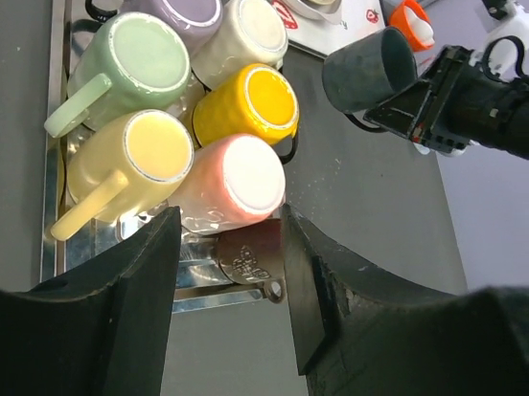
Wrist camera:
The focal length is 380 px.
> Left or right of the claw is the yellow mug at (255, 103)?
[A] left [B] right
B
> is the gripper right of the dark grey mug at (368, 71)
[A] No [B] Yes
A
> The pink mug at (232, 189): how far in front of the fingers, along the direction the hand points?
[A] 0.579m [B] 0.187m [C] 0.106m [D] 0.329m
C
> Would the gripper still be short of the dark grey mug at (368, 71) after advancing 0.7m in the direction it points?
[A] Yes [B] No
B
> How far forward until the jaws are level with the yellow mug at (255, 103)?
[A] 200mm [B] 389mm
A
